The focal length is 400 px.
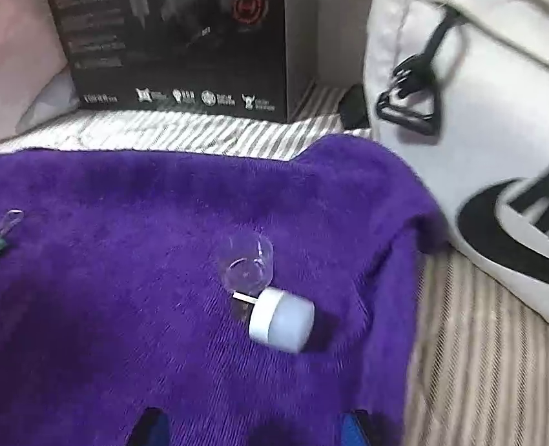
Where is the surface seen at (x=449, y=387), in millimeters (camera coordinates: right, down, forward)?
(81, 70, 157)

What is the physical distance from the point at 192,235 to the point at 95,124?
20.0 centimetres

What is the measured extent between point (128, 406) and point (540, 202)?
0.658 feet

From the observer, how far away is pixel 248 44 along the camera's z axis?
0.271 metres

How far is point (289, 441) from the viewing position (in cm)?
13.6

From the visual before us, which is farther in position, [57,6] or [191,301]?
[57,6]

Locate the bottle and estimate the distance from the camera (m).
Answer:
[279, 320], 0.154 m

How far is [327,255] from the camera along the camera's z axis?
0.194m

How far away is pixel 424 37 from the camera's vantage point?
0.167 meters

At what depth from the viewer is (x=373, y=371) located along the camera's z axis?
0.136 meters

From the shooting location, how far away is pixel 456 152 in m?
0.174

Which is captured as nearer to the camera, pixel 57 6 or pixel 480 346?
pixel 480 346

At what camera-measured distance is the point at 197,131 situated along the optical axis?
1.022 ft

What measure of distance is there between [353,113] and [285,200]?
0.138 meters

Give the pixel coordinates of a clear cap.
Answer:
(248, 264)

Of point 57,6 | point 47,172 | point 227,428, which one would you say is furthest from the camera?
point 57,6

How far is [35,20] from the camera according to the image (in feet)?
0.926

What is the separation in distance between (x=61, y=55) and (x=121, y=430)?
1.129 ft

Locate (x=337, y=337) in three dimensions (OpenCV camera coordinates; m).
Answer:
(0.028, 0.049, 0.167)
